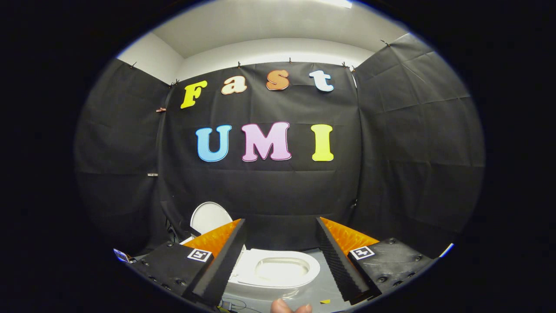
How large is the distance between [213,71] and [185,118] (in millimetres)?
662

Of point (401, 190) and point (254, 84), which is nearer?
point (401, 190)

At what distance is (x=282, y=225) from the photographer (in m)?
1.00

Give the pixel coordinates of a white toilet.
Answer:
[278, 271]

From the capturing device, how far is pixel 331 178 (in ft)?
3.29

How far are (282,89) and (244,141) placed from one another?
588 mm

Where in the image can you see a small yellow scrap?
(325,301)

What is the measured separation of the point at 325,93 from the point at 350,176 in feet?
2.60

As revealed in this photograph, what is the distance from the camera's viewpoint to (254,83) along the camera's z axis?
1.04 metres

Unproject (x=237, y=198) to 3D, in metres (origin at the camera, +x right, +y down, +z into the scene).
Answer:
(-0.332, 0.308, 1.006)

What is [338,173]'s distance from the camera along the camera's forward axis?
1003mm

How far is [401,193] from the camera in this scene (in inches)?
24.34

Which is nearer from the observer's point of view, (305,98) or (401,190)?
(401,190)

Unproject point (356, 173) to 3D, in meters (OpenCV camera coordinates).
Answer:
(0.587, 0.102, 1.005)

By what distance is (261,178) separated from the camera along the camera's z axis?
3.304 ft

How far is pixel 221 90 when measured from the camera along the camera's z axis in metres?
1.05

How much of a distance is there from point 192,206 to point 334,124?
1424 mm

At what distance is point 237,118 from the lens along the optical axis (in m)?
1.04
